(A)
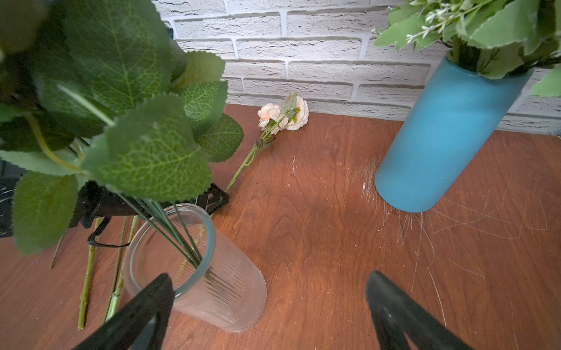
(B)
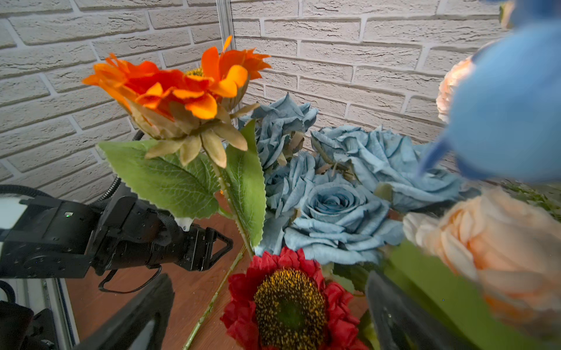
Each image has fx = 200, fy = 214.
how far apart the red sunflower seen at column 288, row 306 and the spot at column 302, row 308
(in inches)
0.4 inches
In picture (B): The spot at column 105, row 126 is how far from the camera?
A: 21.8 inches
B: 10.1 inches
A
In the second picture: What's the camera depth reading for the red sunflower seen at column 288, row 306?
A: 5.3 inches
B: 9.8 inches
A
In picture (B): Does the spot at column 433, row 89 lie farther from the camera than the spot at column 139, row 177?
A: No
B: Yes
B
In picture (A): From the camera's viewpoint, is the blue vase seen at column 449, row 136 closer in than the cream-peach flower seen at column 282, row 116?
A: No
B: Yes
B
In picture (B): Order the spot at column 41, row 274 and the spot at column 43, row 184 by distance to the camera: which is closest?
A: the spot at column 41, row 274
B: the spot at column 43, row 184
A
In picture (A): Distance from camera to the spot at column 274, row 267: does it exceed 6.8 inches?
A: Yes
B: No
A
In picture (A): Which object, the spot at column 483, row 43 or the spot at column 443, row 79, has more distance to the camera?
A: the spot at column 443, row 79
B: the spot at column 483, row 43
A
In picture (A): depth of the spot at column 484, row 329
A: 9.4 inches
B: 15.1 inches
A
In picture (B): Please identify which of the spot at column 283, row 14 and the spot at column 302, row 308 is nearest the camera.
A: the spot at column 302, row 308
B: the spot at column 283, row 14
A
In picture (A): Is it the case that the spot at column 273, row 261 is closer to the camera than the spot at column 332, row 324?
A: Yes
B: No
B
